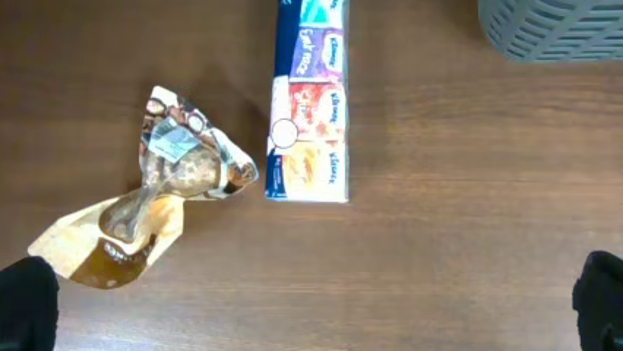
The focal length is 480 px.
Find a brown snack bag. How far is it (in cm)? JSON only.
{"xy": [101, 243], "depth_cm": 44.7}
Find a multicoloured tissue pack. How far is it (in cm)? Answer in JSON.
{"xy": [306, 144], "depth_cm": 43.6}
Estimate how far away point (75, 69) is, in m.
0.551
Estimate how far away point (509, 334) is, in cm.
43.5
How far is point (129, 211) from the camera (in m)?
0.468
